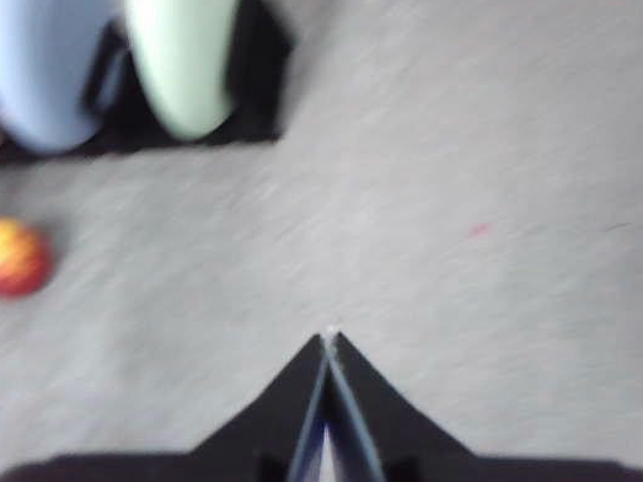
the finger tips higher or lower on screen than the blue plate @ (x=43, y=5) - Lower
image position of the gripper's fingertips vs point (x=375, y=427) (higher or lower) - Higher
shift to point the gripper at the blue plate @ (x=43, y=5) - Left 23.0 cm, up 8.7 cm
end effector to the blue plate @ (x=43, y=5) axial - 37.1 cm
